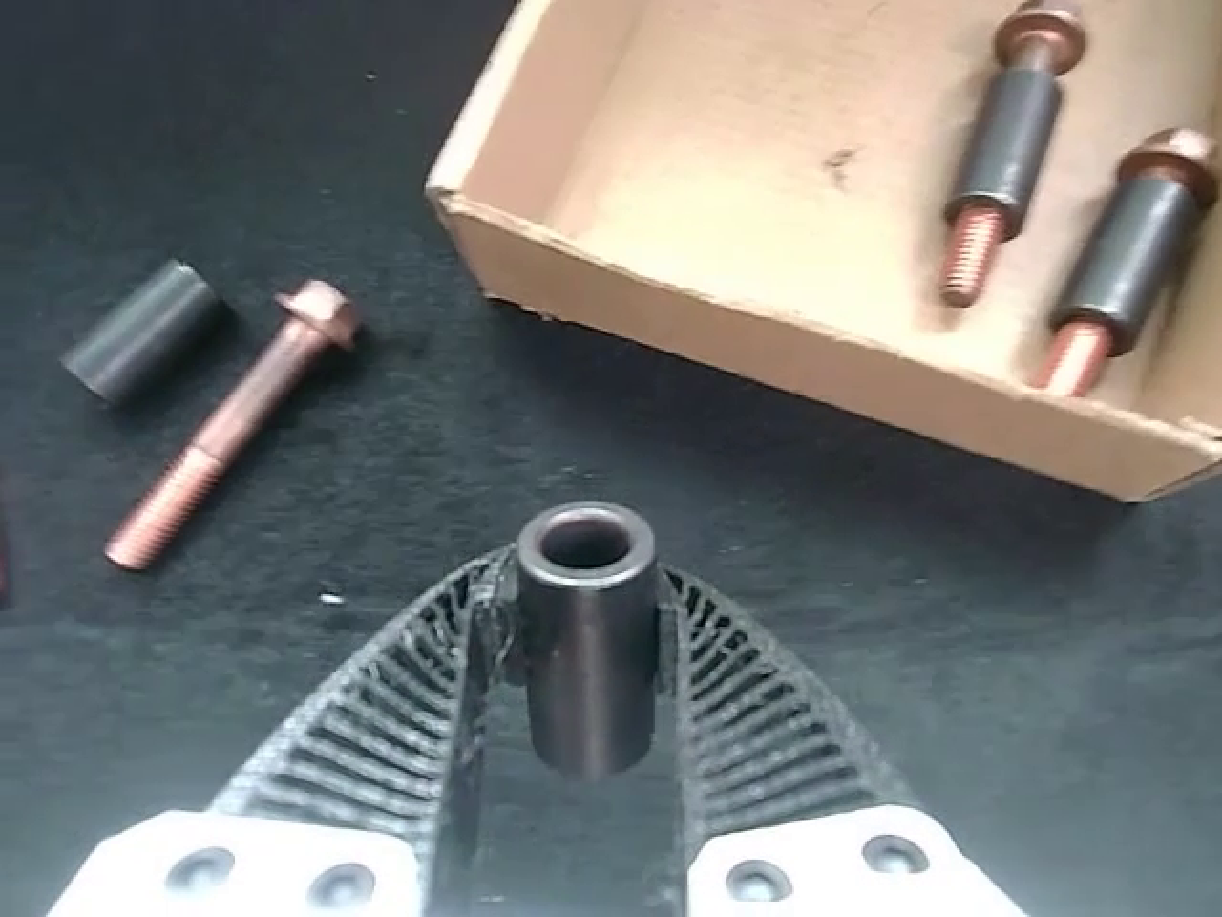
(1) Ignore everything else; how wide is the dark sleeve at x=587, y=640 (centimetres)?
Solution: 1.8 centimetres
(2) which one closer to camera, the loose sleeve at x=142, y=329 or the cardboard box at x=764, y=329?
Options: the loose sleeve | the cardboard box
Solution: the cardboard box
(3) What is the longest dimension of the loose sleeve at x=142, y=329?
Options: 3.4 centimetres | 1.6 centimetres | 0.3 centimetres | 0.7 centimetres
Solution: 3.4 centimetres
